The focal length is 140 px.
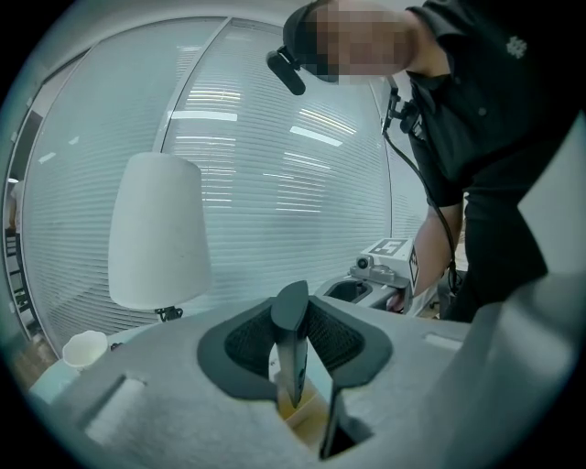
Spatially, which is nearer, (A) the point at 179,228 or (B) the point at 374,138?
(A) the point at 179,228

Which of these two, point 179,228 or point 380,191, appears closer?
point 179,228

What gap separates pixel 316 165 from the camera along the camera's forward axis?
51.1 centimetres

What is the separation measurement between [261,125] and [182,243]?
0.474 metres

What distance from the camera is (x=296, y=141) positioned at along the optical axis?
0.468 metres

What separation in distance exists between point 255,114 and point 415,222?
129.6 cm

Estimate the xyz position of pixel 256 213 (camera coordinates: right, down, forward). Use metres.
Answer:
(-0.113, -0.058, 0.437)

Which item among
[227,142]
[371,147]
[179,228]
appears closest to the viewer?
[179,228]

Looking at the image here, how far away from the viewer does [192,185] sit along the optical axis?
0.161 metres

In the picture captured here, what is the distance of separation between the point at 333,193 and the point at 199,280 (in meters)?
0.544

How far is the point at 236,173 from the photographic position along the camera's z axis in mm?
399

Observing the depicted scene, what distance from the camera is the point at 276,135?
43.5 centimetres

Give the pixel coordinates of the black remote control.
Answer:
(291,348)

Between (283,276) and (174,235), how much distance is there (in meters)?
0.406

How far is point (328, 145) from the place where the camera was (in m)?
0.527

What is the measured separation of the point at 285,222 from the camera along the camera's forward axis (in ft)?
1.570

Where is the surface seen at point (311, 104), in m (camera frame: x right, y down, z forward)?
(0.088, -0.561, 0.480)

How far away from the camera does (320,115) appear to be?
0.502 meters
